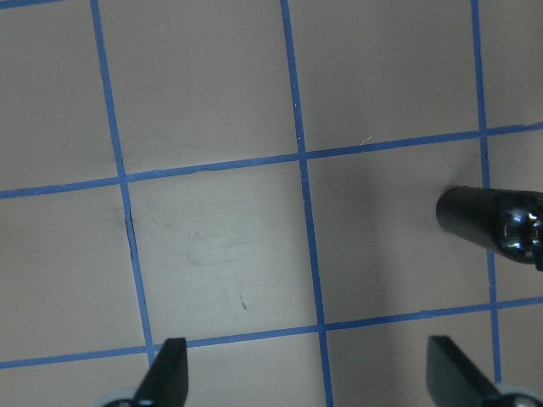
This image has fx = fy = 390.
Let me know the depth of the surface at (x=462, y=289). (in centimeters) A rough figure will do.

about 54 centimeters

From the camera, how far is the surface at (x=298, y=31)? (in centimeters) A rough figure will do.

about 50 centimeters

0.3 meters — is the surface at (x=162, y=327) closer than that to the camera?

no

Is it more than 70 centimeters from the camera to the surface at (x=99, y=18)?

no

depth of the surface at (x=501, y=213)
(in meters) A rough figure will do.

about 0.38 meters

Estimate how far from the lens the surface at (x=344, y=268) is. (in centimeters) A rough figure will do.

about 54 centimeters

